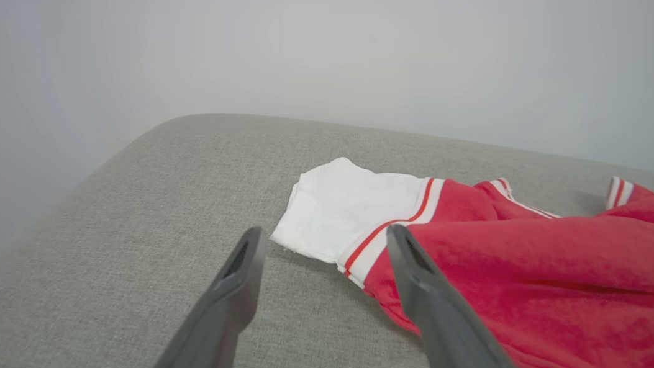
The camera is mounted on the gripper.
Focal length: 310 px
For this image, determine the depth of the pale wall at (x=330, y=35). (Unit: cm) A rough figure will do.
49 centimeters

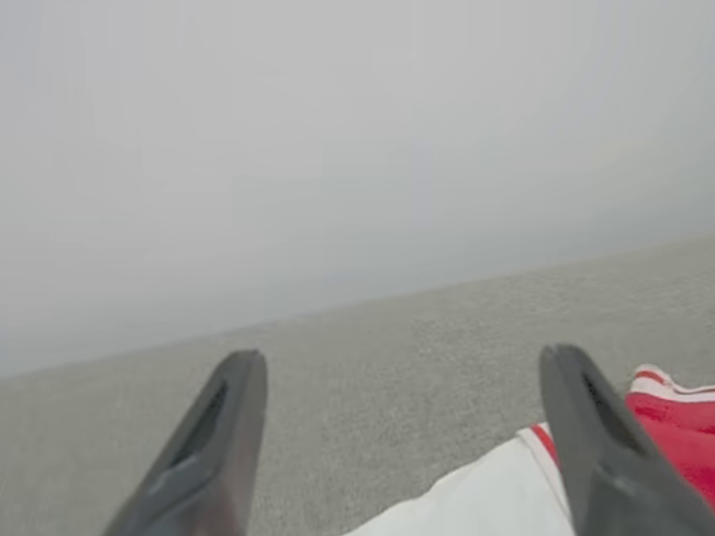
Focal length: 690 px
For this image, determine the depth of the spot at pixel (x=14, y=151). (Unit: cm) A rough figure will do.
44 centimeters

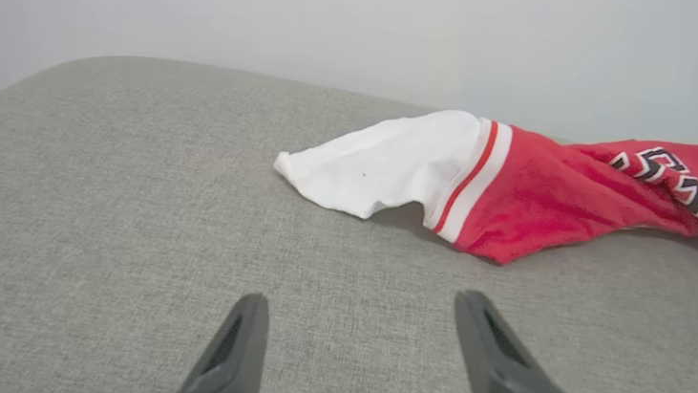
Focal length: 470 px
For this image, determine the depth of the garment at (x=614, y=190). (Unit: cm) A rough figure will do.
25 centimeters

